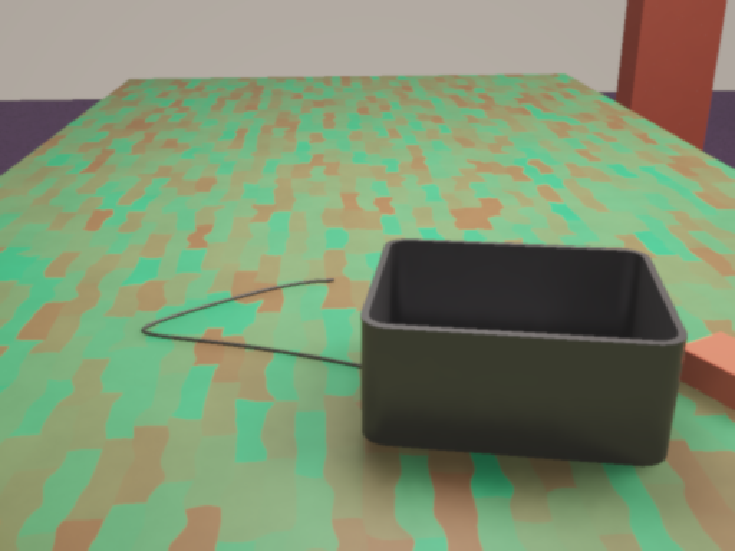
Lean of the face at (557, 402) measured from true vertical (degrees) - 0 deg
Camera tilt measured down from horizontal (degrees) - 23 deg
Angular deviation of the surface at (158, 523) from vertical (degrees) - 90 deg
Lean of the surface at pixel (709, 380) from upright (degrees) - 0 deg
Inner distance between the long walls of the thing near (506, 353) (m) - 0.13 m
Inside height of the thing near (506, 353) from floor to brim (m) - 0.07 m
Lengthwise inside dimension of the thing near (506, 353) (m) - 0.17 m
